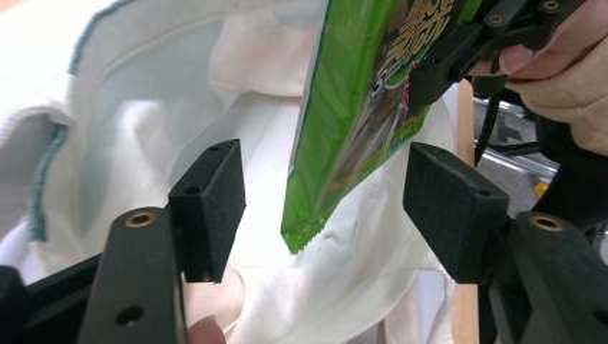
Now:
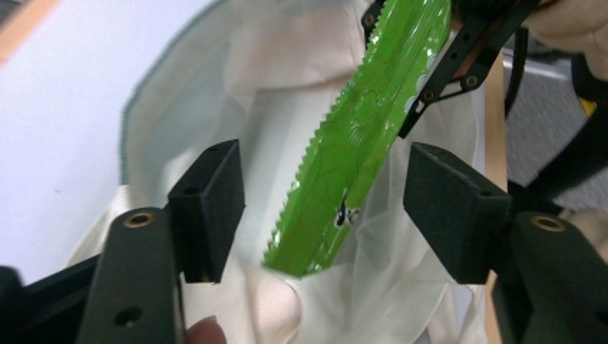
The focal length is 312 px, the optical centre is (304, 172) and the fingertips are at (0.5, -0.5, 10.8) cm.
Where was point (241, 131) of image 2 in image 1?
[215, 124]
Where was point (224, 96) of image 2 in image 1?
[205, 83]
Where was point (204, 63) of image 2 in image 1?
[192, 28]
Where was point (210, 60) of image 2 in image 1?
[198, 29]
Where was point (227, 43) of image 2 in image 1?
[219, 21]
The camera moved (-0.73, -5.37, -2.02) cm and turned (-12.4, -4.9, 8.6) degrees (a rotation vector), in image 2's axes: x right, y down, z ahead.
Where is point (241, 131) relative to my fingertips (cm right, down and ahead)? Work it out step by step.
Match in image 1: (215, 124)
Lens distortion: small
With the camera's turn undone = (215, 124) rotated by (12.4, 4.9, -8.6) degrees = (228, 66)
Parallax in y = 66 - 131 = -65 px
Pixels from centre = 66 - 172 = -106 px
Depth = (focal length · move down - pixels from centre · move ahead) / parallax = (312 · (-5.37) - (-106) · (-2.02)) / (-65) = (-1675.44 - 214.12) / (-65) = -1889.56 / (-65) = 29.1 cm
Right of the camera = (x - centre x) · depth / focal length = (241 - 304) · 29.1 / 312 = -5.9 cm
Down from the camera = (y - centre y) · depth / focal length = (131 - 172) · 29.1 / 312 = -3.8 cm
From the fingertips = (right, down, depth) - fingertips = (-5.9, -3.8, 29.1) - (0.5, -0.5, 10.8) = (-6.4, -3.3, 18.3) cm
Would closing now pinch that exact spot? no
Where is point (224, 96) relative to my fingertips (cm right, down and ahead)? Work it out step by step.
Match in image 1: (205, 83)
Lens distortion: small
With the camera's turn undone = (205, 83) rotated by (12.4, 4.9, -8.6) degrees = (209, 23)
Parallax in y = 23 - 96 = -73 px
Pixels from centre = 23 - 172 = -149 px
Depth = (focal length · move down - pixels from centre · move ahead) / parallax = (312 · (-5.37) - (-149) · (-2.02)) / (-73) = (-1675.44 - 300.98) / (-73) = -1976.42 / (-73) = 27.1 cm
Right of the camera = (x - centre x) · depth / focal length = (224 - 304) · 27.1 / 312 = -6.9 cm
Down from the camera = (y - centre y) · depth / focal length = (96 - 172) · 27.1 / 312 = -6.6 cm
From the fingertips = (right, down, depth) - fingertips = (-6.9, -6.6, 27.1) - (0.5, -0.5, 10.8) = (-7.4, -6.1, 16.3) cm
Would closing now pinch that exact spot? no
